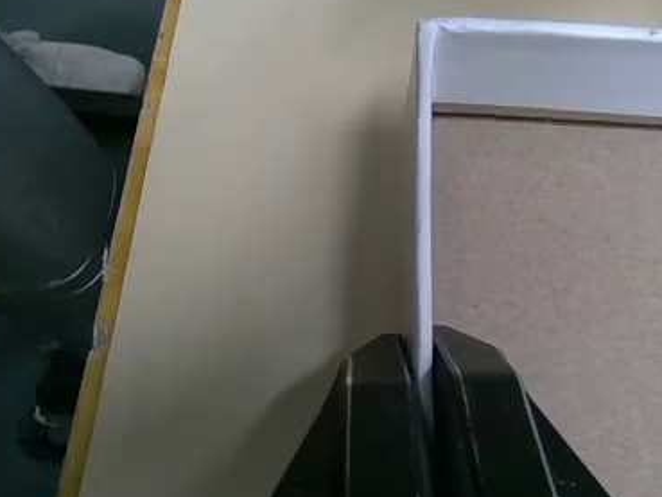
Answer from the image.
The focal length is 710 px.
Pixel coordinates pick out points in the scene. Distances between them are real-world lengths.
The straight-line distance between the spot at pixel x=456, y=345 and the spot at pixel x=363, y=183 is 55 mm.
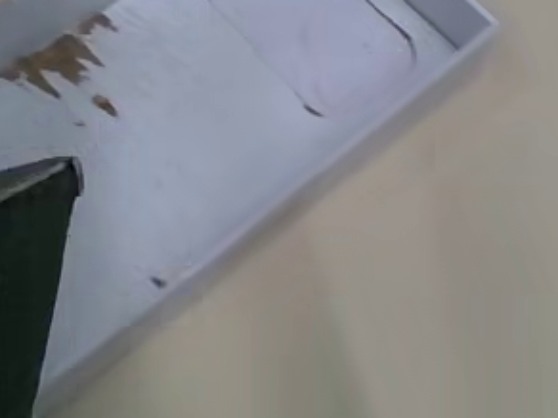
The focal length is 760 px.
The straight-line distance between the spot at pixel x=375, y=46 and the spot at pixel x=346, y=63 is 12 mm.
